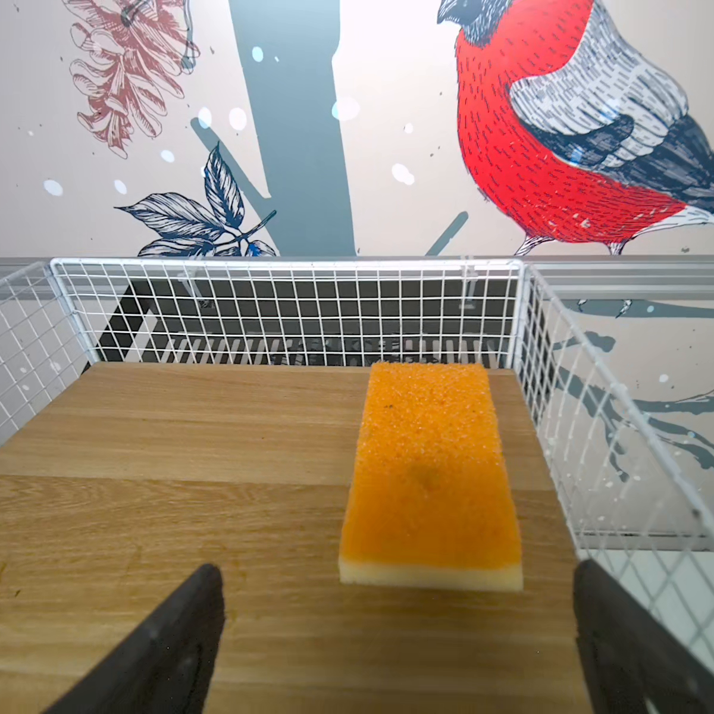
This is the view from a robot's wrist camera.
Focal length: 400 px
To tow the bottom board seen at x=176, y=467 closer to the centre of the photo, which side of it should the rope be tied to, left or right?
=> Right.
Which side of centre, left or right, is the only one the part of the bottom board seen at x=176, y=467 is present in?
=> Left.
